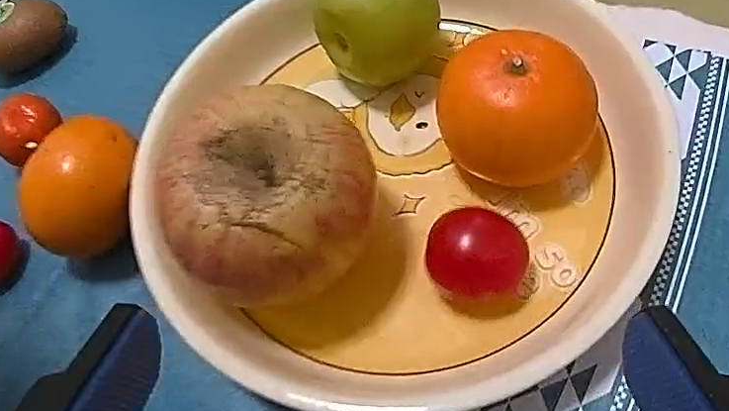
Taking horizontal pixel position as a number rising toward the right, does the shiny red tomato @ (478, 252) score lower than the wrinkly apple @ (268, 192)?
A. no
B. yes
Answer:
A
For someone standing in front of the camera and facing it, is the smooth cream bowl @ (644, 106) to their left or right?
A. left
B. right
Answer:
A
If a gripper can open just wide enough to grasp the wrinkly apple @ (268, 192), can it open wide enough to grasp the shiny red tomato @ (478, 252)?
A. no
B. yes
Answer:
B
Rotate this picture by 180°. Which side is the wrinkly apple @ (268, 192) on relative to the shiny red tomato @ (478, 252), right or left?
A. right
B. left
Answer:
A
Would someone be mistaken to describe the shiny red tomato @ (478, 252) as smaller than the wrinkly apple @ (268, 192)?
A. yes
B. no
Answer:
B
